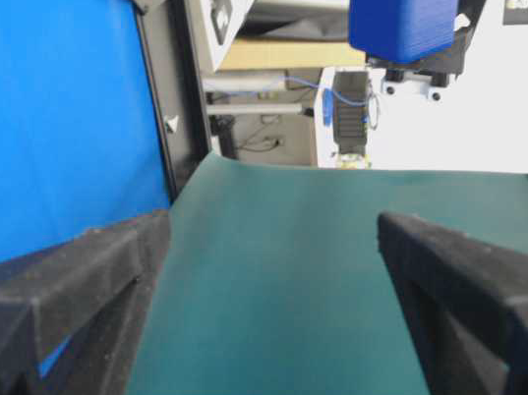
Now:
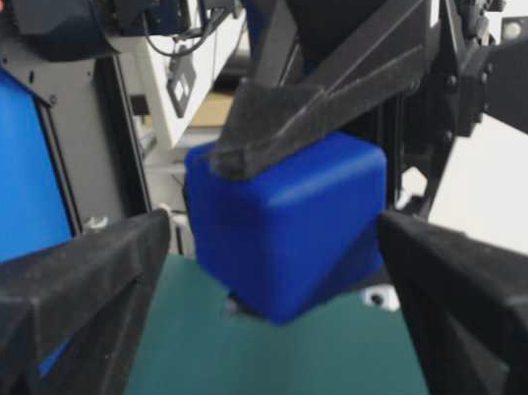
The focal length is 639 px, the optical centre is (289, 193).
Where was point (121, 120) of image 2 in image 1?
[184, 36]
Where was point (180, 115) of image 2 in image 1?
[220, 42]
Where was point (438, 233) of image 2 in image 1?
on the gripper
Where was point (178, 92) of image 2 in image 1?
[219, 21]
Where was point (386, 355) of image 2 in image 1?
hidden
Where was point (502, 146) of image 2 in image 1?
[501, 93]
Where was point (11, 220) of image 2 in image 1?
[118, 104]
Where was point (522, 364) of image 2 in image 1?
on the gripper
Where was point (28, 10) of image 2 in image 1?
out of view
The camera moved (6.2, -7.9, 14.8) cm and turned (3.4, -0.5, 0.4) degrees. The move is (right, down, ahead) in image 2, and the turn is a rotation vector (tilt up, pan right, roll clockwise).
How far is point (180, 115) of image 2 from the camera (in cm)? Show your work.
In image 1: (220, 42)
Lens distortion: small
Without the rotation = (220, 42) rotated by (-3.4, 0.5, -0.4) degrees = (226, 82)
Disparity in x = 226 - 180 = 46 px
Pixels from centre = 226 - 289 = -63 px
Depth = (focal length · move right - pixels from centre · move ahead) / disparity = (639 · 6.2 - (-63) · 14.8) / 46 = (3961.8 - (-932.4)) / 46 = 4894.2 / 46 = 106.4 cm
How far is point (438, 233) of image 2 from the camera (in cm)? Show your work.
In image 1: it moves with the camera, so can't triangulate
Depth ≈ 13.0 cm
